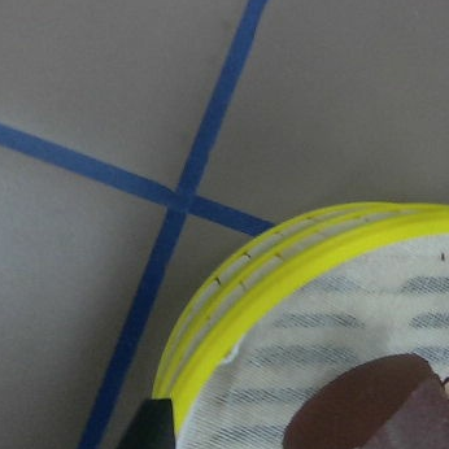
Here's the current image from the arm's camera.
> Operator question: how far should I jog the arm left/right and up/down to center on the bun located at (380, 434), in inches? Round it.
right by 0; down by 1
